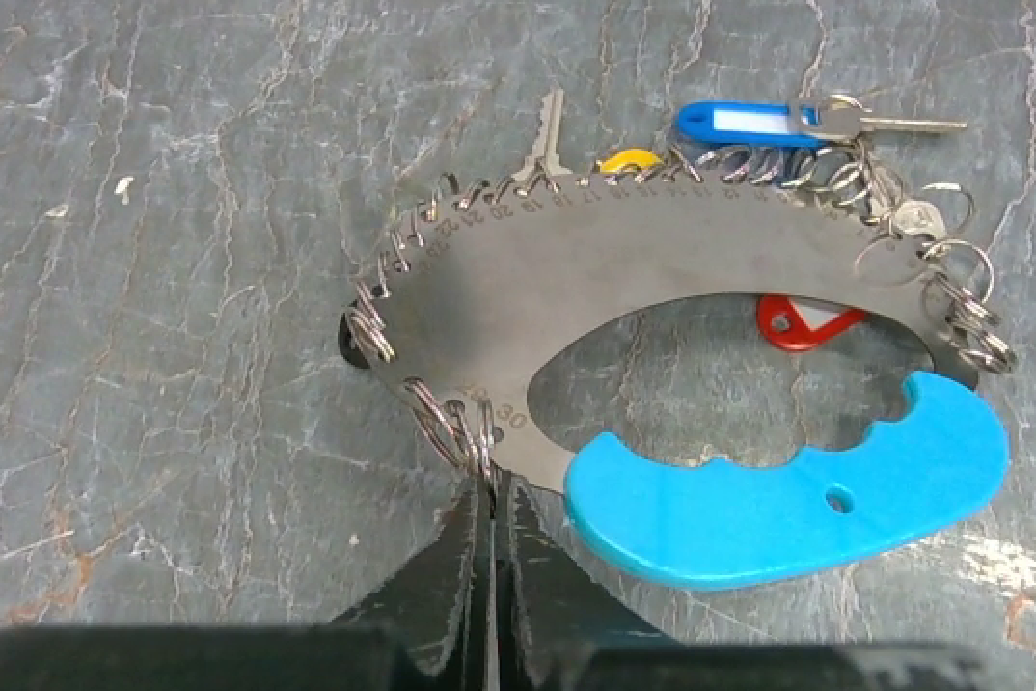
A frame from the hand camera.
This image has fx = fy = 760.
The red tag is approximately 1.5 centimeters in width.
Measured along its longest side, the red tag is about 2.4 centimeters.
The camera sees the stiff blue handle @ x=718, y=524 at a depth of 14.7 centimeters.
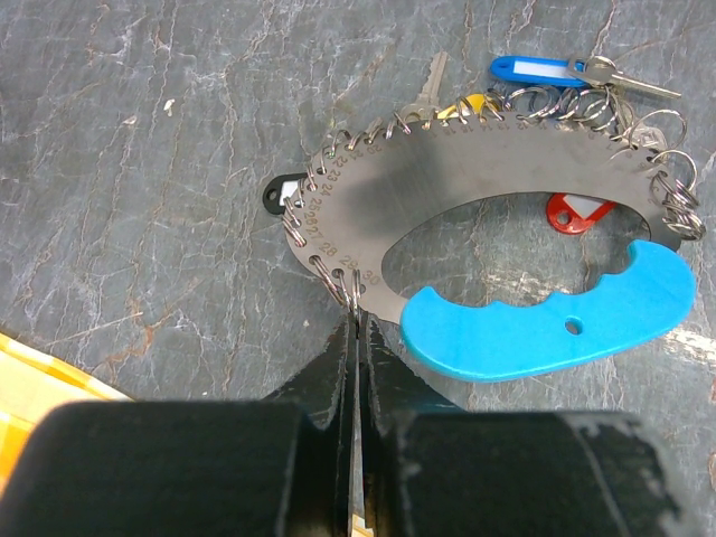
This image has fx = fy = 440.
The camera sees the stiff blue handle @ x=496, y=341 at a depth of 14.4 centimeters.
